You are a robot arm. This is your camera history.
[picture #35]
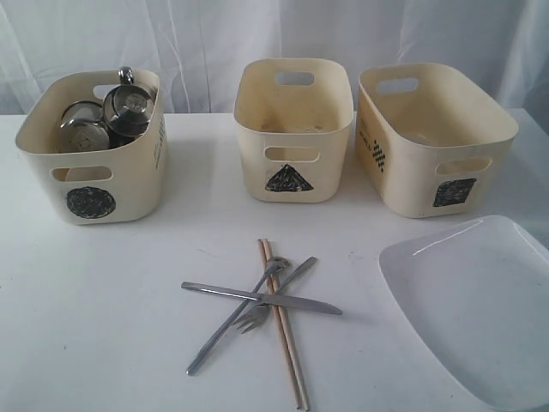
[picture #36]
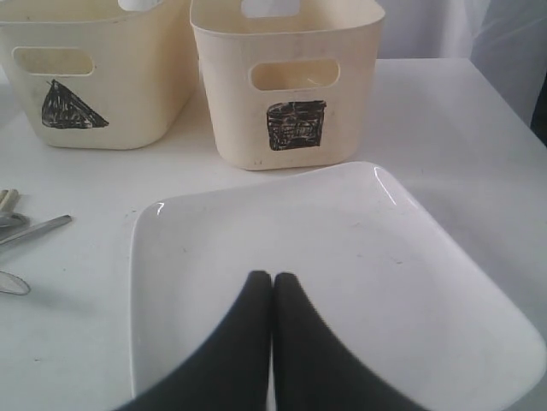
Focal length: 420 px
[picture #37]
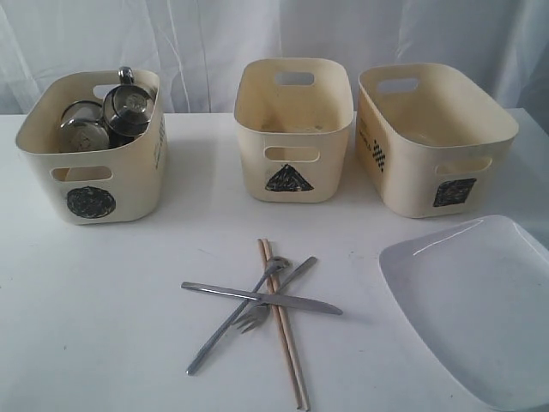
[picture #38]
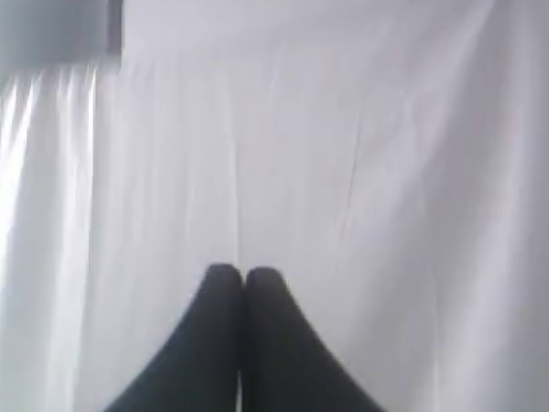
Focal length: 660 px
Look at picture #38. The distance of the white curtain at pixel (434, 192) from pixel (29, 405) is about 469 mm.
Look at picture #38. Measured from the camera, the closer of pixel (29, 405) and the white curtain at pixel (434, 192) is the white curtain at pixel (434, 192).
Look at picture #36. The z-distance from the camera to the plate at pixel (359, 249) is 362 mm.
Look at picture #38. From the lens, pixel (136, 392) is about 81 mm away.
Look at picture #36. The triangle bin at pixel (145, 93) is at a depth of 475 mm.
